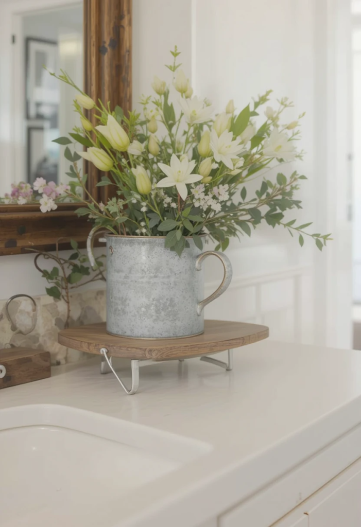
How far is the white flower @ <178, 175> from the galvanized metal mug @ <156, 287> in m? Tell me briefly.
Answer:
Approximately 0.18 m.
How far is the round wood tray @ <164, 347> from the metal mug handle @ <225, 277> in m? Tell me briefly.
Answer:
Approximately 0.16 m.
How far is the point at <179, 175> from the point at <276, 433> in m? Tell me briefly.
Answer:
Approximately 0.40 m.
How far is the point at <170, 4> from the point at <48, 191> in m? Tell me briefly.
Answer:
Approximately 0.54 m.
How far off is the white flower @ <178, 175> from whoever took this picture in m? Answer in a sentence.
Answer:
It's roughly 1.42 m from the lens.
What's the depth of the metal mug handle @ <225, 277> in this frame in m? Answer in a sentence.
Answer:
The camera is 1.50 m from the metal mug handle @ <225, 277>.
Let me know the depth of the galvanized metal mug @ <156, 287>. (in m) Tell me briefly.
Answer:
Somewhere near 1.48 m.
